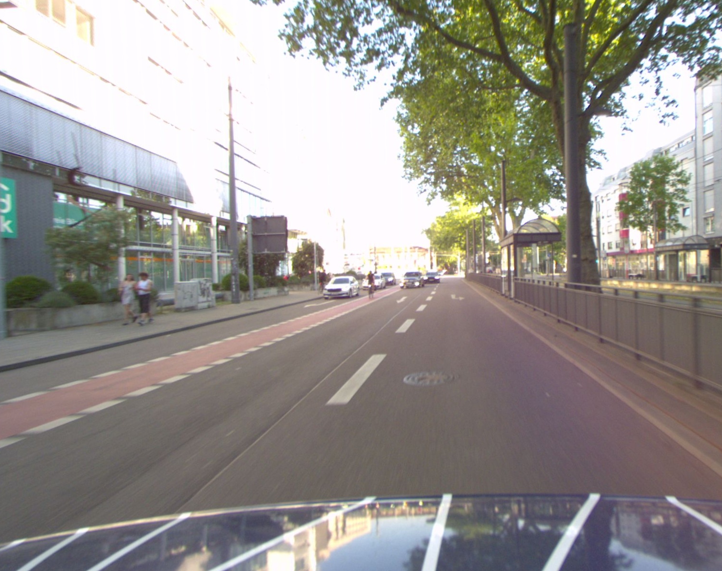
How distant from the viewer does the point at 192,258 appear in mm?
40101

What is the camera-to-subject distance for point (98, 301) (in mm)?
16958

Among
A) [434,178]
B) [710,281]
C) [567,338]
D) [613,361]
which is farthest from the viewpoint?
[434,178]

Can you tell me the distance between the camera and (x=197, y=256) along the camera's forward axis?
4120 centimetres

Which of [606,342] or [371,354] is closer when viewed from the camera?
[606,342]

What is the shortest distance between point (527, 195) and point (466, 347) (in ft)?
47.2

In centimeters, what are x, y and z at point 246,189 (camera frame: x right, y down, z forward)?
(-1040, -927, 4510)

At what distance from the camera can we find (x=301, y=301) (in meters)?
27.1

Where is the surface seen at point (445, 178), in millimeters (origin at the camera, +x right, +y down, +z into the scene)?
(7589, -9314, 37024)

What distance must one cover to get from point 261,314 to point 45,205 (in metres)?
12.1

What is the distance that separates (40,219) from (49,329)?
12.0 meters

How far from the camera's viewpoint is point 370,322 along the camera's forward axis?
1497 cm

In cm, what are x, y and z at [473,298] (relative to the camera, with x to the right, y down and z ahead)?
(620, 71, 2264)

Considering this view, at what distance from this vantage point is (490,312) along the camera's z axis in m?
15.3

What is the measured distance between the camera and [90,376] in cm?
952

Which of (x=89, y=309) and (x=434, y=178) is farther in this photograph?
(x=434, y=178)

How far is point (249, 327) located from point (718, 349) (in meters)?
14.5

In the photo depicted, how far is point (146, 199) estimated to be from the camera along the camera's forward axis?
1250 inches

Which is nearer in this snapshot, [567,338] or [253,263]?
[567,338]

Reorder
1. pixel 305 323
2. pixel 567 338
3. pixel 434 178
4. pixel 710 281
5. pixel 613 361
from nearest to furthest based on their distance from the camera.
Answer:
pixel 613 361, pixel 567 338, pixel 305 323, pixel 710 281, pixel 434 178

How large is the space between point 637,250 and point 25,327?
63.4 m

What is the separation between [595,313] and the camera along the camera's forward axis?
665 centimetres

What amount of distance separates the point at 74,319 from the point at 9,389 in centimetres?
753
